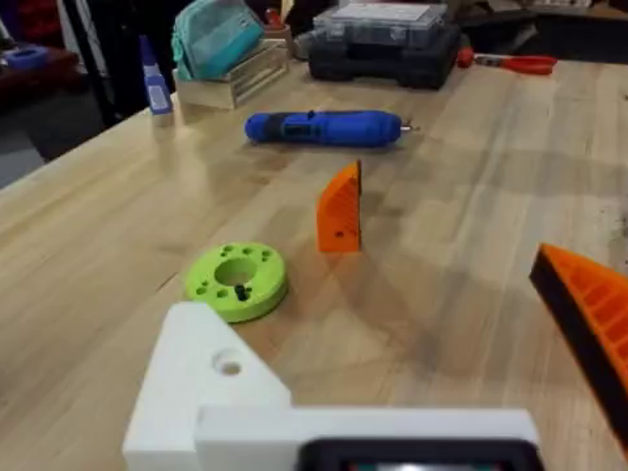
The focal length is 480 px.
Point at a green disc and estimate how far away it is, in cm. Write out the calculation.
Pixel: (237, 287)
Opposite edges: (186, 289), (285, 275)
Span in the image = sqrt((285 - 186)^2 + (289 - 275)^2) = 100 px
True span ≈ 8.5 cm
Distance from the camera = focal length * true span / span in the image = 480 * 8.5 / 100 = 40.8 cm
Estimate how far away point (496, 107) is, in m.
0.71
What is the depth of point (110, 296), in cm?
43.4
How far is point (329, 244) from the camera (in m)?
0.46
